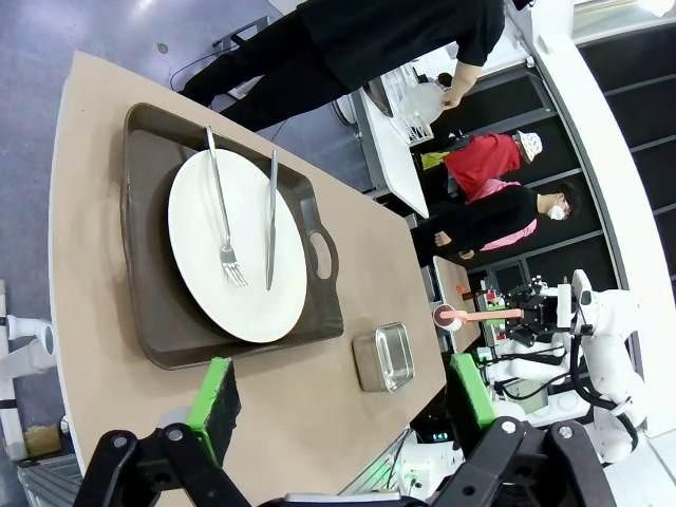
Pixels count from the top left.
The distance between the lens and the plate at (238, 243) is 18.9 in.
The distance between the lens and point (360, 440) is 24.5 in.
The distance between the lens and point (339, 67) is 43.0 in.
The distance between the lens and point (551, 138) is 150.6 in.
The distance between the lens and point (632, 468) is 93.9 in.
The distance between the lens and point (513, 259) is 164.7 in.
